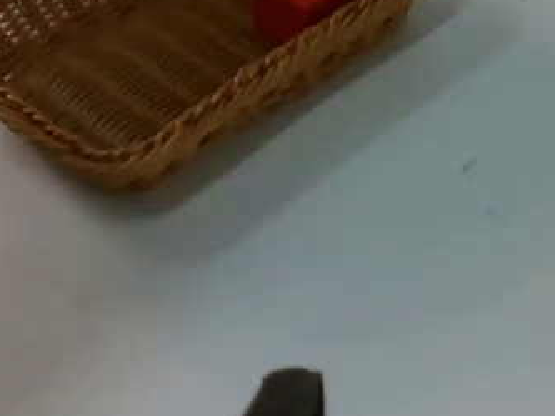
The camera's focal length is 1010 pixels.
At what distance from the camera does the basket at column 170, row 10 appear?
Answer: Somewhere near 677 mm.
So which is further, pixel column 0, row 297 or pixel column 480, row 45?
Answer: Pixel column 480, row 45 is more distant.
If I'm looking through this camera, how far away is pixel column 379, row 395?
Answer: Close to 479 mm.
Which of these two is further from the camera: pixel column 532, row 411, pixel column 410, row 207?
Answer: My answer is pixel column 410, row 207.
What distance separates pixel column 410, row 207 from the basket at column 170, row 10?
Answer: Just about 228 mm.
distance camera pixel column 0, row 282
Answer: Close to 547 mm.
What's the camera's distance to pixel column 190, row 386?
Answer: Around 492 mm.
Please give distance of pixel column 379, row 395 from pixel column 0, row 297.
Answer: My estimate is 202 mm.
